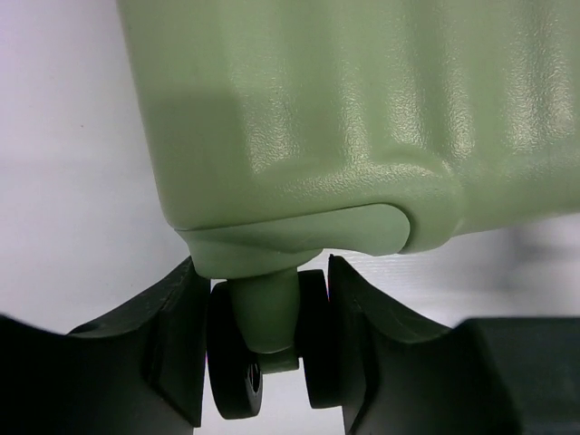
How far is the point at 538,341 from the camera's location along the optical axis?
0.033 meters

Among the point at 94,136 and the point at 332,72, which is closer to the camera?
the point at 332,72

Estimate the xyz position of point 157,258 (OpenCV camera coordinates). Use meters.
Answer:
(-0.128, 0.038, 0.334)

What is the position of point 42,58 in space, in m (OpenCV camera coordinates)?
(-0.221, -0.140, 0.309)

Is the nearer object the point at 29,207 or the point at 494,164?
the point at 494,164

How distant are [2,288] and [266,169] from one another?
1.172ft

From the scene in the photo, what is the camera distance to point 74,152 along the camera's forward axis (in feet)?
1.043

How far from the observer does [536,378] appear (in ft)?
0.102

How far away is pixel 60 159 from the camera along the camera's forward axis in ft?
1.042

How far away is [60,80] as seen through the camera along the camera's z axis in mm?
311

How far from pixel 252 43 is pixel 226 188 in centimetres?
3.8

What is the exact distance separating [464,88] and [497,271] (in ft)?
1.023

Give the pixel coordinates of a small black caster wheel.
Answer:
(231, 362)

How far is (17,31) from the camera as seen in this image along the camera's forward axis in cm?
30.5

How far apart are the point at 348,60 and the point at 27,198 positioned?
1.115 feet

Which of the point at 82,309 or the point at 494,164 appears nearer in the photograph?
the point at 494,164

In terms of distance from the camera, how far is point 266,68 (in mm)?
93

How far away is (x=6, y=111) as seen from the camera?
310mm
